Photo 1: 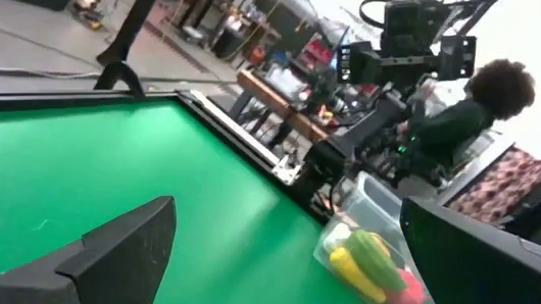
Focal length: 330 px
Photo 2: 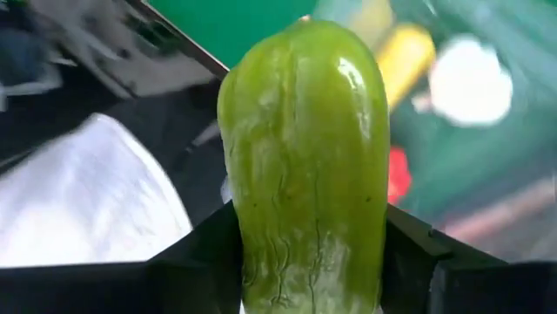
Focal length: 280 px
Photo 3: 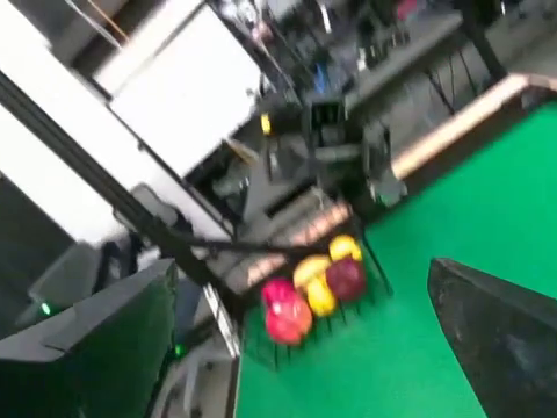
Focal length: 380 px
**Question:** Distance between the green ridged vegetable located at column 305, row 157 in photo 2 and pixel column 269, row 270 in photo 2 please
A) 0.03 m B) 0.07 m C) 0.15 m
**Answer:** A)

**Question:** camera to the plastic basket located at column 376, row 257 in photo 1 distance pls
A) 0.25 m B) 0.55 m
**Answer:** B)

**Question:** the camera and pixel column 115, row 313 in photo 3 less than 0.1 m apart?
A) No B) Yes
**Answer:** B)

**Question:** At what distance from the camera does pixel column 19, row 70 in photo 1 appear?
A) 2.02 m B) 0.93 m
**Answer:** A)

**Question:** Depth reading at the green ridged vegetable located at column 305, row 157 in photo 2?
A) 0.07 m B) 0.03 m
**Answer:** A)

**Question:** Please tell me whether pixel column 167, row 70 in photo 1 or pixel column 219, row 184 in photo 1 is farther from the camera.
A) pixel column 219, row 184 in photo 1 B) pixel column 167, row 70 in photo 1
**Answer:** B)

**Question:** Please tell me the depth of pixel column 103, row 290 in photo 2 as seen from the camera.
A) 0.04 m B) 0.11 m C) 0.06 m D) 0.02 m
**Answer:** A)

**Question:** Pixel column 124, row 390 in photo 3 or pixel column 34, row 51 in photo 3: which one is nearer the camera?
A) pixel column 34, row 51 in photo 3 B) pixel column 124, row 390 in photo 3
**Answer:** B)

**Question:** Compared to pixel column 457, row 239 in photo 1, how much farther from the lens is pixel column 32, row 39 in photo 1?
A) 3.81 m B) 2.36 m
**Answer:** B)

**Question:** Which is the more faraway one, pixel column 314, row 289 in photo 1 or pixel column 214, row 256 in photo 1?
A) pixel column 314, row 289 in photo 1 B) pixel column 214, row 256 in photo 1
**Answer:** A)

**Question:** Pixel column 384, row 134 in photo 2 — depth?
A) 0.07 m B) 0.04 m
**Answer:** A)

